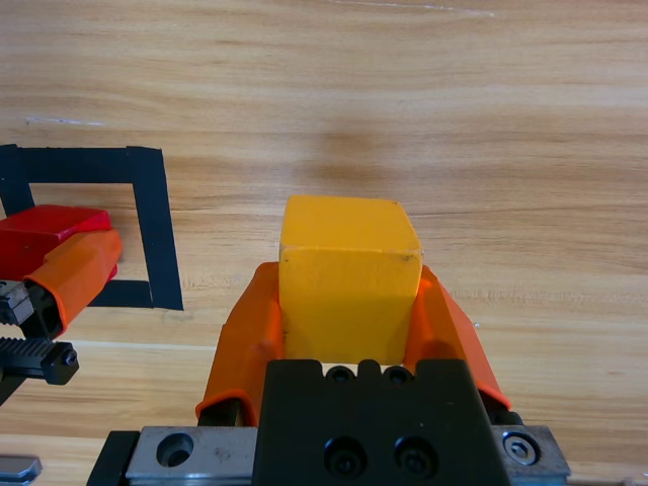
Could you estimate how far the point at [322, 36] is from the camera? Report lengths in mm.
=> 190 mm
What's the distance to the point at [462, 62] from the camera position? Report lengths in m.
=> 0.192 m
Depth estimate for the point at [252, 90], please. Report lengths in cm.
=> 20.1 cm
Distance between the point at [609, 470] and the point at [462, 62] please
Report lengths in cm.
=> 31.1 cm
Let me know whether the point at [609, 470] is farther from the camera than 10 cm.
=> yes
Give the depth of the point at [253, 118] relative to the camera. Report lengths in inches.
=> 8.1 in
